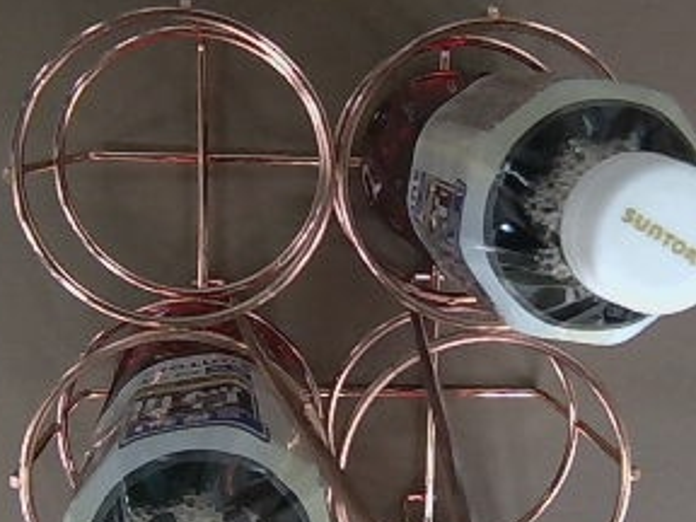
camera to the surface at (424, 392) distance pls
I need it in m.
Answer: approx. 0.431m
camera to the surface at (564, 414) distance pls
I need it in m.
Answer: approx. 0.437m
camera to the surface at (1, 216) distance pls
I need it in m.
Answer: approx. 0.423m
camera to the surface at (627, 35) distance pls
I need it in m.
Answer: approx. 0.422m
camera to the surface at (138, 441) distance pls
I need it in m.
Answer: approx. 0.263m
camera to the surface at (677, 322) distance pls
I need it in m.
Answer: approx. 0.434m
